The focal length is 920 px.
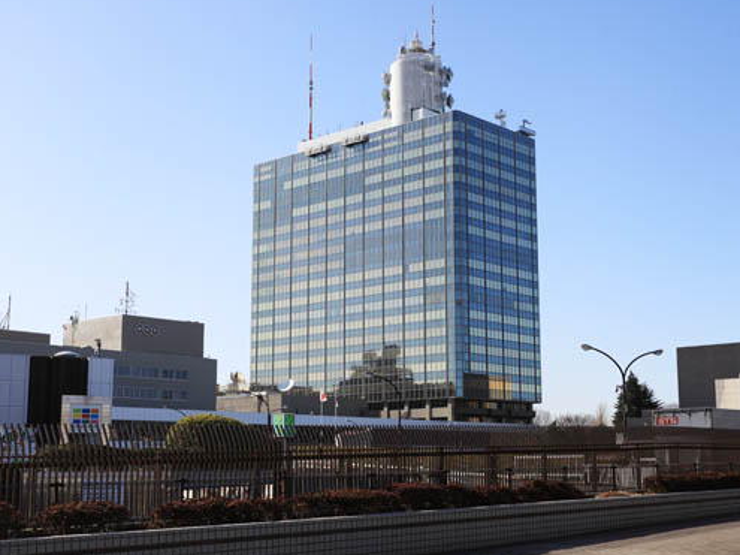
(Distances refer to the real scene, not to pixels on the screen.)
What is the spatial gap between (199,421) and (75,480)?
28.8m

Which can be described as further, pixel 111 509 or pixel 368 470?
pixel 368 470

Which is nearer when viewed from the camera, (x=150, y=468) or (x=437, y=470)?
(x=150, y=468)

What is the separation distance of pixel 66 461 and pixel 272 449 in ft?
13.3

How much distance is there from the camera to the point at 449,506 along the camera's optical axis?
64.9 feet

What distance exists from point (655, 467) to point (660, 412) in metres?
47.0

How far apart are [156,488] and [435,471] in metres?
6.88

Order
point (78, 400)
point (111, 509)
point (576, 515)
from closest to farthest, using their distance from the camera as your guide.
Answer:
point (111, 509)
point (576, 515)
point (78, 400)

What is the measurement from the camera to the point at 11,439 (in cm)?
1489

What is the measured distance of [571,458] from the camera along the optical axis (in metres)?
24.5

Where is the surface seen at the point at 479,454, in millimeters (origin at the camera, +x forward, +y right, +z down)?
(21428, 2537, 4099)

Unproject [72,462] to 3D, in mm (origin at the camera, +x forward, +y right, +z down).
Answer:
(15339, -4905, 3058)

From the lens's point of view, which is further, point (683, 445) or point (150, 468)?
point (683, 445)

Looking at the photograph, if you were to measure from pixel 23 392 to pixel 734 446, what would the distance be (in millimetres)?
52792

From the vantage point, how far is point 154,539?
14.6 metres

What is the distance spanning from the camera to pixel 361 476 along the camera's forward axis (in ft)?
64.0

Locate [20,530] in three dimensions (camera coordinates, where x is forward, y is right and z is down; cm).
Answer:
(1424, -535, 386)

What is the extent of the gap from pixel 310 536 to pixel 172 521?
95.7 inches

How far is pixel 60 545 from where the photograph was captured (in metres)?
13.7

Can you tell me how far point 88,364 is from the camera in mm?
72993

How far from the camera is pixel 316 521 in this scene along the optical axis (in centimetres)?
1662

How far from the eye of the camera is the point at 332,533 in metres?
16.8

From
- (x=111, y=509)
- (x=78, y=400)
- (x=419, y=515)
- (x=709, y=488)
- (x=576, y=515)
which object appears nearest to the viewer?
(x=111, y=509)
